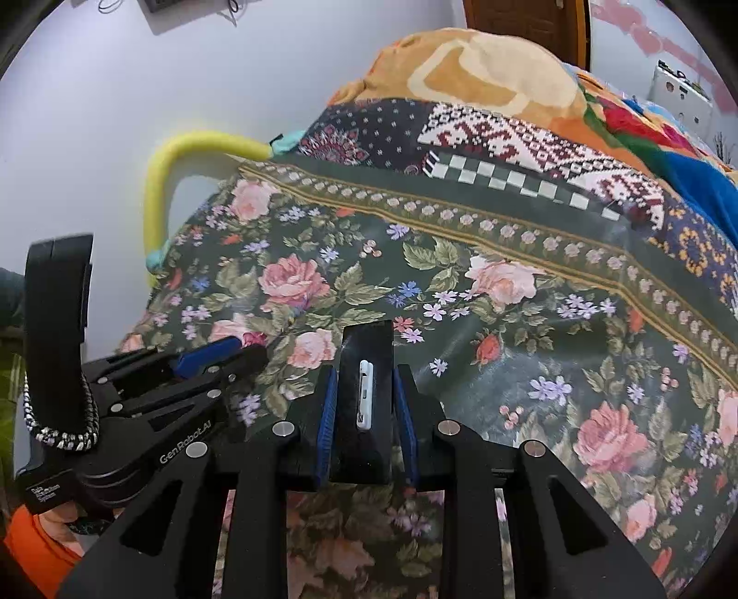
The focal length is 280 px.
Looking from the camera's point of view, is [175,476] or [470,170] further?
[470,170]

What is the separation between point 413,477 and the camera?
0.07m

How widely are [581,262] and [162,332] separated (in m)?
0.35

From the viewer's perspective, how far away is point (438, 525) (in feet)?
0.39

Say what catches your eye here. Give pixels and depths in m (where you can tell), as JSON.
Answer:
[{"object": "orange blanket", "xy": [461, 64]}, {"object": "bedspread", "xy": [507, 332], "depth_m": 0.165}]

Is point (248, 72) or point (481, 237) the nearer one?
point (481, 237)

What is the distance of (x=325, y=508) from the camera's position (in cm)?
14.0

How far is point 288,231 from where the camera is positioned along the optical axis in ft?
0.85

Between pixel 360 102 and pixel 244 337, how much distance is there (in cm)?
32.4

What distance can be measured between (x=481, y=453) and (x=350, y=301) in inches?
6.09

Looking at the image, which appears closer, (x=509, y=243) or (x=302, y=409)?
(x=302, y=409)

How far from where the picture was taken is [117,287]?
25.23 inches

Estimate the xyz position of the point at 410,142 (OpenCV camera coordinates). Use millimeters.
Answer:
(54, -171, 263)

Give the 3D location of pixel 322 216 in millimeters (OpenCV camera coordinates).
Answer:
(-36, -86, 268)

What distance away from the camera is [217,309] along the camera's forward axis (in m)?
0.21

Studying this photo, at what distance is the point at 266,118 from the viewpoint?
824 mm

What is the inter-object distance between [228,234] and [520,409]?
12.30 inches

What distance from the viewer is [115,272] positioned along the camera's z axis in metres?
0.62
